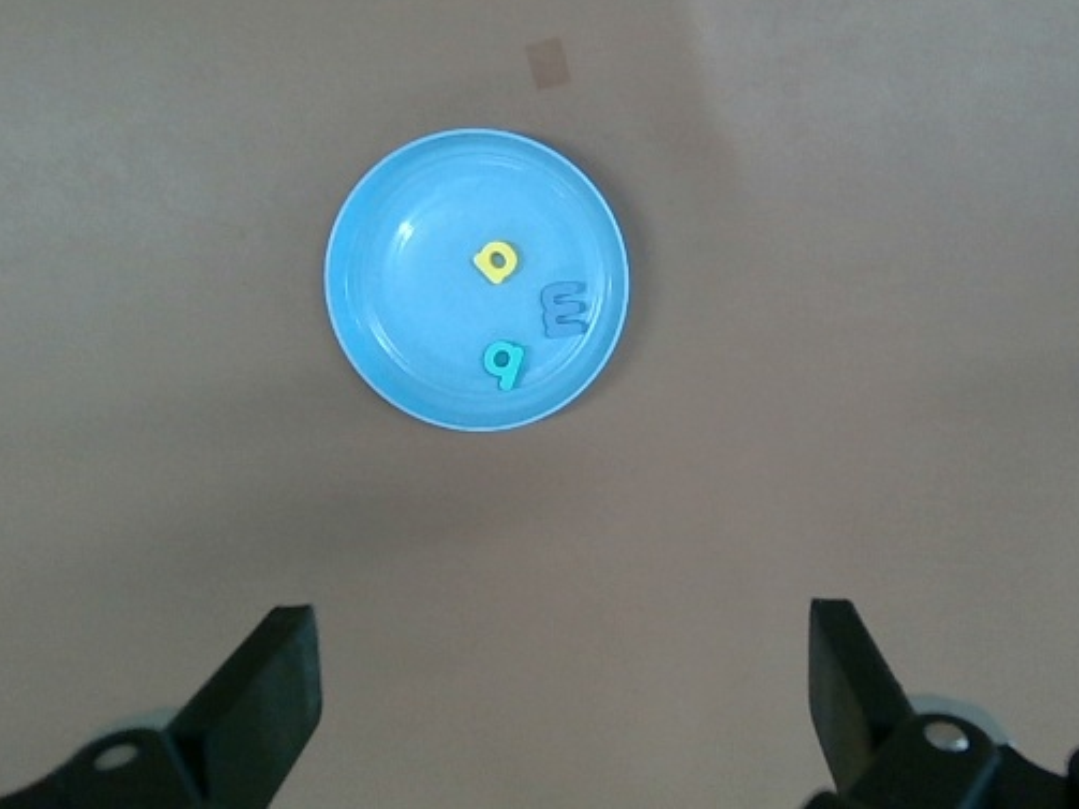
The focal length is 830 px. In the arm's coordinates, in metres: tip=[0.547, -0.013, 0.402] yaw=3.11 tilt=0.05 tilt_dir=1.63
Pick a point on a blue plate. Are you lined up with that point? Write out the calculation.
Blue plate: pixel (410, 297)
Spot straight below the gripper: (602, 313)
Gap right in the picture ~ -0.129 m
Gap up in the picture ~ 0.013 m
Picture right, in the arm's axes = (cos(yaw), sin(yaw)) = (cos(3.11), sin(3.11)) = (-1.000, 0.032)
Picture up, in the arm's axes = (-sin(yaw), cos(yaw)) = (-0.032, -1.000)
Move = gap right * picture right + gap up * picture up = -0.129 * (-1.000, 0.032) + 0.013 * (-0.032, -1.000) = (0.129, -0.017) m
Target = tip + move = (0.547, -0.013) + (0.129, -0.017) = (0.676, -0.030) m
Distance to move = sqrt(0.129**2 + (-0.017)**2) = 0.130 m
Lined up (within 0.02 m)? 0.130 >= 0.02, so no
